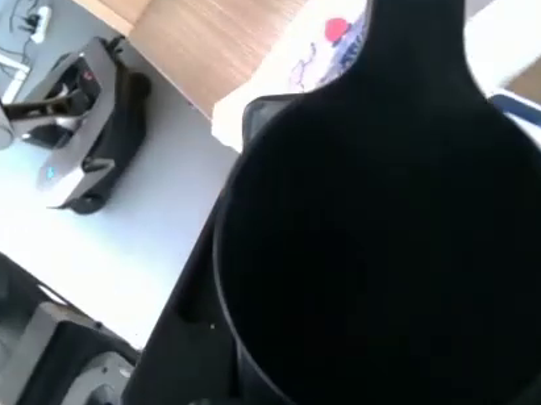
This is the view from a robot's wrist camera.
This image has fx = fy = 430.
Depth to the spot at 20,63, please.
2.21m
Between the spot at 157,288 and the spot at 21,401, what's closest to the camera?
The spot at 21,401
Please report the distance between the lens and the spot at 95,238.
1.77m
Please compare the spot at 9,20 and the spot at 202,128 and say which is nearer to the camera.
The spot at 202,128
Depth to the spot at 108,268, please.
1.69m
